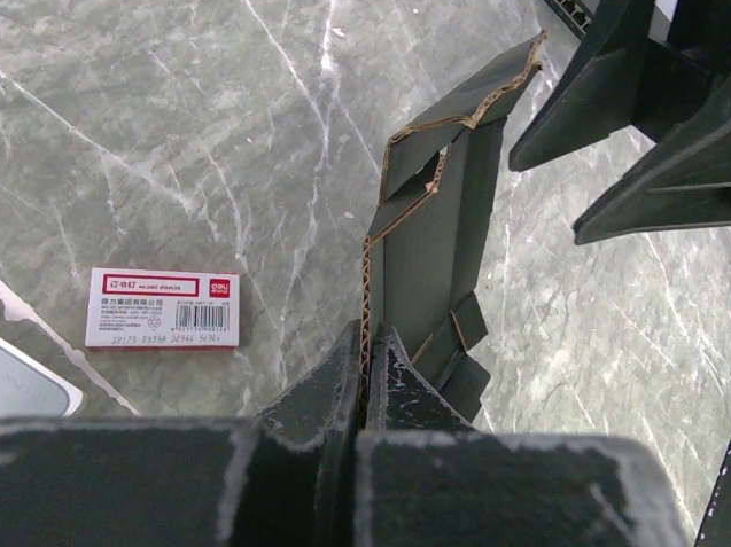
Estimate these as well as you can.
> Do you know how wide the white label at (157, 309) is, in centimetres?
3.8 centimetres
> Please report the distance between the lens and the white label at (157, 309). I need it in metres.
0.240 metres
